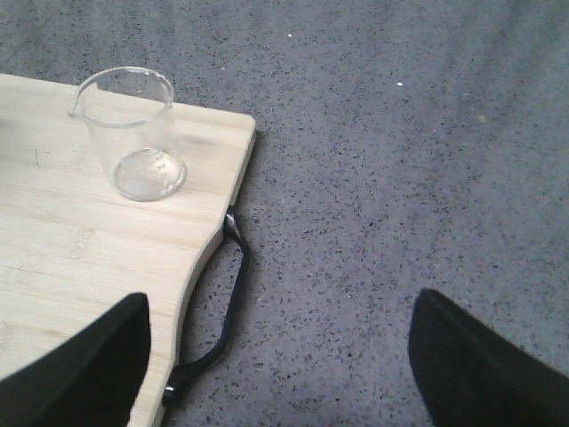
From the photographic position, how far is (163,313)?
0.213 metres

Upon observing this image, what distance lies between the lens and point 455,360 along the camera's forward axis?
9.0 centimetres

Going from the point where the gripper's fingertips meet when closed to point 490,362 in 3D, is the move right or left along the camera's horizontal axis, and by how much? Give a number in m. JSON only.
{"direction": "right", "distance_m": 0.035}

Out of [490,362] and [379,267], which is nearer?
[490,362]

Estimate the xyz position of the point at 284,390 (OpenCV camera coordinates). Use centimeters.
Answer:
(-0.1, 9.0, 21.2)

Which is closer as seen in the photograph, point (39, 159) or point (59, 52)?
point (39, 159)

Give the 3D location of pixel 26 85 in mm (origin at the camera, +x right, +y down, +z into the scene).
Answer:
(-189, -85, 317)

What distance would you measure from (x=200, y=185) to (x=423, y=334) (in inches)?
7.43

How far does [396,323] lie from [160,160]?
0.158 m

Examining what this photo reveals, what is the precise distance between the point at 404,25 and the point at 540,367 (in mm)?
428

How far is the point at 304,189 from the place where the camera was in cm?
29.5

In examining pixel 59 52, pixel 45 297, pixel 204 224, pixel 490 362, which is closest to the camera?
pixel 490 362

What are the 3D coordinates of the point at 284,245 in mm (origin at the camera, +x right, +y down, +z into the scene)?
(-2, 25, 265)

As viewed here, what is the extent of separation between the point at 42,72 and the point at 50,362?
34.6 cm

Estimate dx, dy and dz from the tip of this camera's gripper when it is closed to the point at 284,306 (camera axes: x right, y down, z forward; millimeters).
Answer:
(-3, 25, 122)

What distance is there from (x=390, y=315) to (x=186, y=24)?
0.331 metres

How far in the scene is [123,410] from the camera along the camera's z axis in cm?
9.4

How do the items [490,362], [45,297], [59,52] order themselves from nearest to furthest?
[490,362]
[45,297]
[59,52]

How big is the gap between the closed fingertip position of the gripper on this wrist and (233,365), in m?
0.115

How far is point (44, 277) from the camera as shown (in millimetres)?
221

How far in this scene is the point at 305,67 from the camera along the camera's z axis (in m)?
0.387

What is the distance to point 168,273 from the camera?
0.227m

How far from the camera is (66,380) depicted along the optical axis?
74 millimetres

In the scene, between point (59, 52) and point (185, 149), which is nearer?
point (185, 149)

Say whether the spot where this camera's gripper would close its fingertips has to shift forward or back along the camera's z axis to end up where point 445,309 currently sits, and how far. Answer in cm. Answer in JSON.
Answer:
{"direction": "back", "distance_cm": 1.8}

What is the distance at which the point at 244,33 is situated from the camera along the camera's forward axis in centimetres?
41.6

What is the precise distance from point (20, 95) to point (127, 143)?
0.146m
